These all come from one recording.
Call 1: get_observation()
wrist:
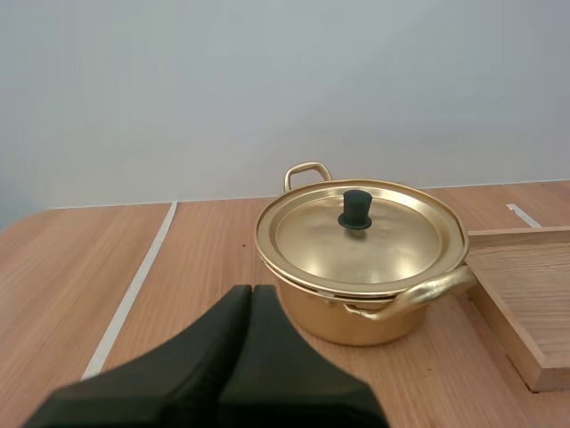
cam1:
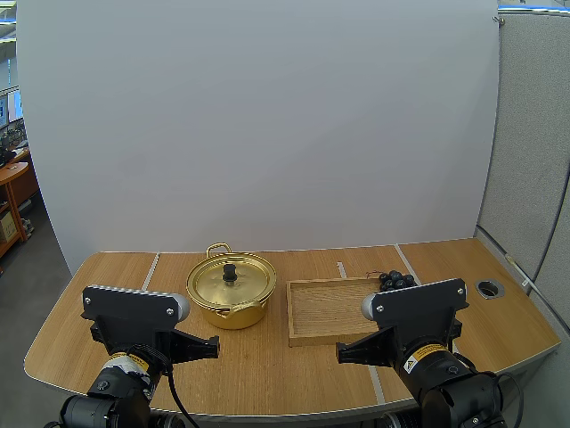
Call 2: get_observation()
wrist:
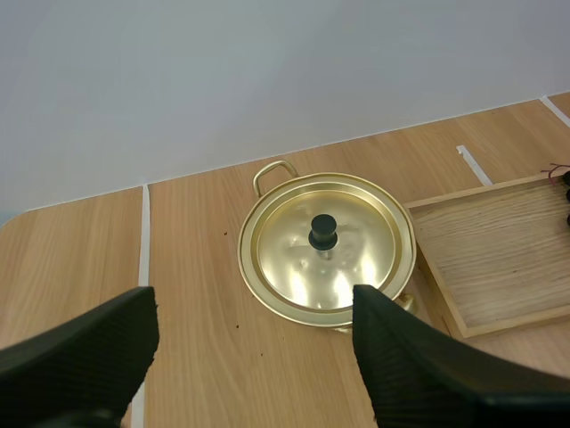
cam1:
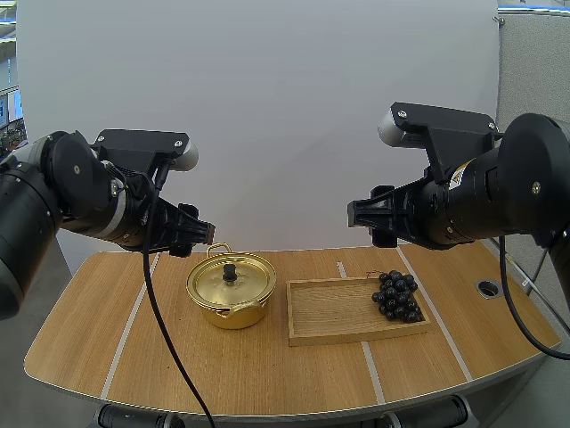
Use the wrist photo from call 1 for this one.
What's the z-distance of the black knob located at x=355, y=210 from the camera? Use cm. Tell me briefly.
27.3cm.
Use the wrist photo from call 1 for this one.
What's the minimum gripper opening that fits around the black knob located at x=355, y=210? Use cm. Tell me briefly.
Something like 2.0cm.
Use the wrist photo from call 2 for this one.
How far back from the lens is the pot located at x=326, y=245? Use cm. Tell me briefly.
Somewhere near 32.7cm.
